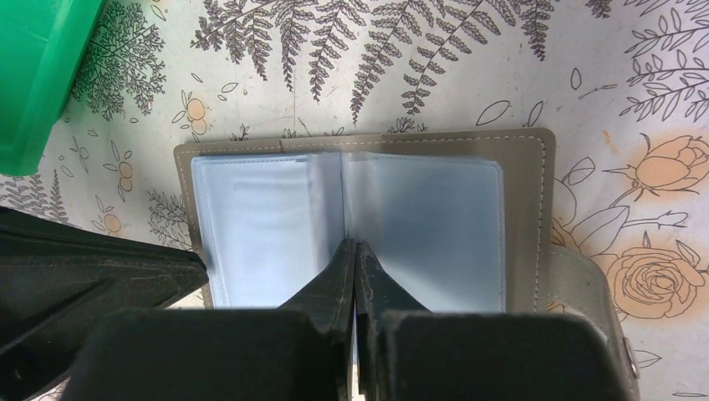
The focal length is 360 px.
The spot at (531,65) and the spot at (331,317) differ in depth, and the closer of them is the spot at (331,317).
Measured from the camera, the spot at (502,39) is 4.6 inches away.
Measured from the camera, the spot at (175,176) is 7.1 inches away.
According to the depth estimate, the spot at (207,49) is 6.1 inches from the camera.
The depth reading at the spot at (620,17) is 4.2 inches.
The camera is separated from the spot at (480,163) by 5.0 inches.
